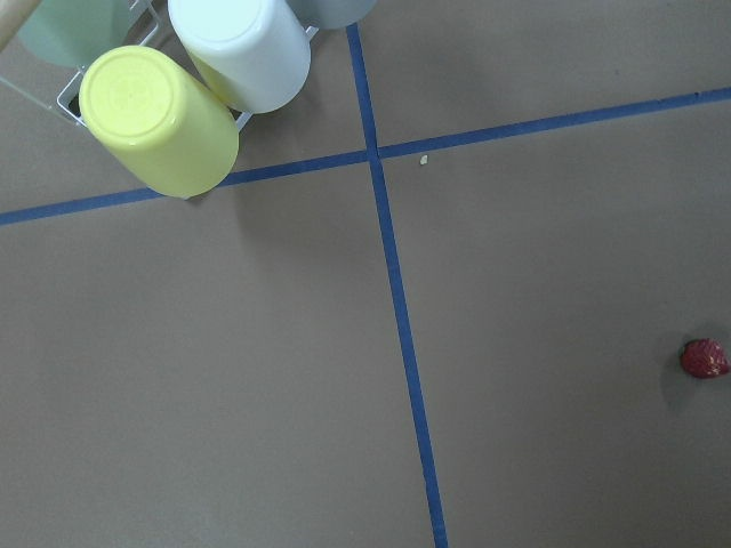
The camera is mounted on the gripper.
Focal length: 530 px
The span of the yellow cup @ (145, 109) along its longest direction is 3.8 inches.
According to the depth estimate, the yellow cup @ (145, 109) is 10.7 inches from the camera.
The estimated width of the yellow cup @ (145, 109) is 2.4 inches.
